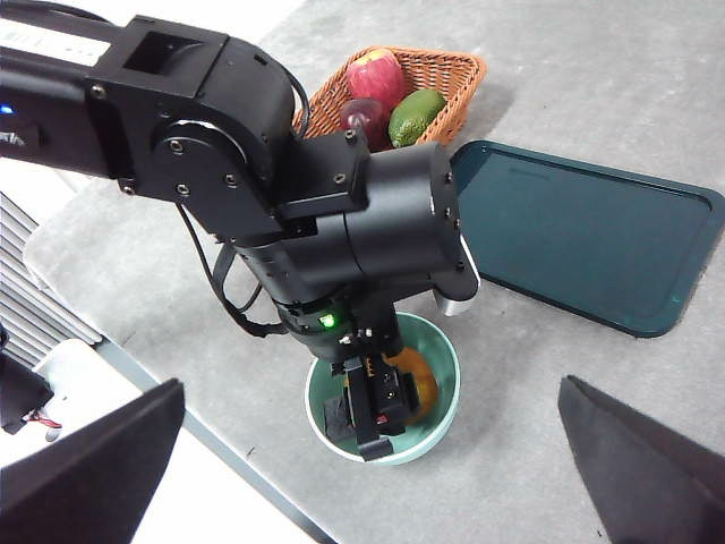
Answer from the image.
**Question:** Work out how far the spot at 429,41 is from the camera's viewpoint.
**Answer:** 747 mm.

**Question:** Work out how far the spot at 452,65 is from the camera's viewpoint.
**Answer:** 595 mm.

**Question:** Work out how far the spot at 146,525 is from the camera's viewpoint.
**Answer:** 426 mm.

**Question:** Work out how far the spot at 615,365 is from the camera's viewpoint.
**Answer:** 391 mm.

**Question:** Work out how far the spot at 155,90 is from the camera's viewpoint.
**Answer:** 187 mm.

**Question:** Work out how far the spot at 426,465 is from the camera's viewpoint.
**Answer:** 388 mm.

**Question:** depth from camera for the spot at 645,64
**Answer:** 584 mm.

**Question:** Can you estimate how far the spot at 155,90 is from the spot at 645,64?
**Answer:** 581 mm.

